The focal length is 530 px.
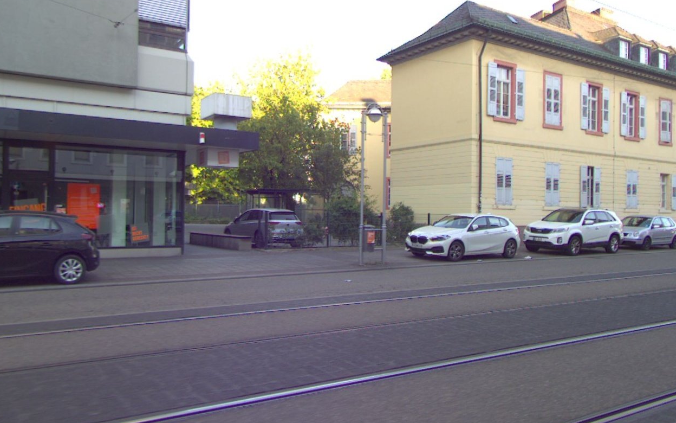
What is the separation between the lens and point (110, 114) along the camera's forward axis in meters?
15.1

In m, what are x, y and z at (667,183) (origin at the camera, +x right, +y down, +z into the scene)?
(19.31, -1.62, 33.25)

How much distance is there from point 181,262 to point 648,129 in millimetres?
29123

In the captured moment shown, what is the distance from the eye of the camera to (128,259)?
13981 mm

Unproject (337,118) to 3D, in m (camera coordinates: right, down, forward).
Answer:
(-0.13, -6.85, 41.01)

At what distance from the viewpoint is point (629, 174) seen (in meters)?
30.9

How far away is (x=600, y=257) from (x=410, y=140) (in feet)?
34.9

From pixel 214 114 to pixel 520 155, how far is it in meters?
15.6

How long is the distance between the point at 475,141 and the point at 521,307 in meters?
16.7

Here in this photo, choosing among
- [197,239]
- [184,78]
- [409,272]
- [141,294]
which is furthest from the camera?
[197,239]

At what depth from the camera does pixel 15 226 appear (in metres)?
10.3

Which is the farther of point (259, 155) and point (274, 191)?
point (274, 191)

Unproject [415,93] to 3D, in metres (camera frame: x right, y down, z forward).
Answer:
(3.71, -5.50, 26.13)

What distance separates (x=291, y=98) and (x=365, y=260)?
26659 mm

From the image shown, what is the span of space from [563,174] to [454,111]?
7.25 m

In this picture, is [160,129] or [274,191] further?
[274,191]

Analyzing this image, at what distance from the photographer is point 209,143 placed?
609 inches

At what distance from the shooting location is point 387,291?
9.01 meters

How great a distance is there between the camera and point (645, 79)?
1253 inches

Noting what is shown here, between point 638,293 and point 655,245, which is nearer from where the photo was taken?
point 638,293

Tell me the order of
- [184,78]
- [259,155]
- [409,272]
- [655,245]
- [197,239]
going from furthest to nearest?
[259,155]
[655,245]
[197,239]
[184,78]
[409,272]

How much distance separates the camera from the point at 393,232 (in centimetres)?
2201

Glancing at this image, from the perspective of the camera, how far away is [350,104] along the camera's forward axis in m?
40.9
